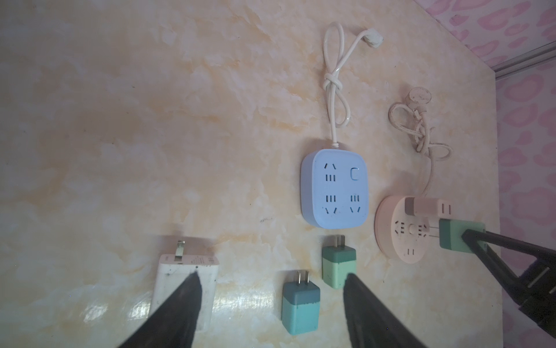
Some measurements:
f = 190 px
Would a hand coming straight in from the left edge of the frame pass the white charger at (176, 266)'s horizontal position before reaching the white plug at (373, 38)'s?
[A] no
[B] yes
[B] yes
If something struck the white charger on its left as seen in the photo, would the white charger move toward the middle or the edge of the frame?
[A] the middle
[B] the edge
[A] the middle
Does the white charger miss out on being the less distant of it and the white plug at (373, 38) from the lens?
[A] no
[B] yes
[A] no
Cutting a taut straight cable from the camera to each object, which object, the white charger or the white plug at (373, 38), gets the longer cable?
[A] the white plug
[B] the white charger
[A] the white plug
